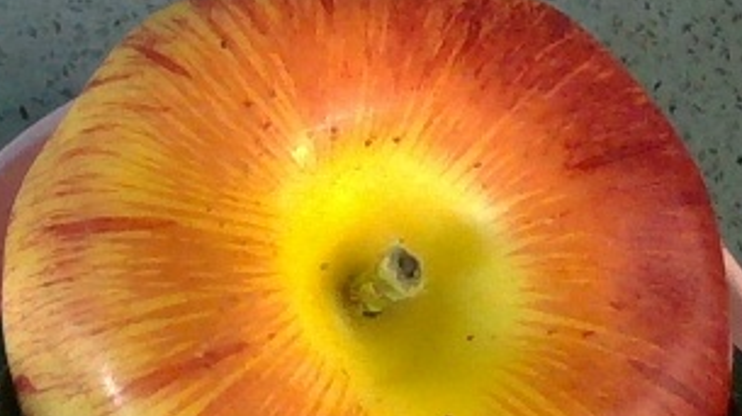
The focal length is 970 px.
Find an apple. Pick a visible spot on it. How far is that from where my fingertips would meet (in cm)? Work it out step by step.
Where the fingertips would meet: pixel (323, 316), depth: about 10.2 cm
Apple: pixel (366, 302), depth: about 8.1 cm
Ahead = object depth - fingertip depth = 8.1 - 10.2 = -2.1 cm
Right of the fingertips: about 0.2 cm
Down from the fingertips: about -0.5 cm
Distance = sqrt(ahead^2 + right^2 + down^2) = sqrt((-2.1)^2 + 0.2^2 + (-0.5)^2) = 2.2 cm
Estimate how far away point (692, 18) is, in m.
0.23
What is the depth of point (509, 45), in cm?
8.6
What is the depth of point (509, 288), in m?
0.08
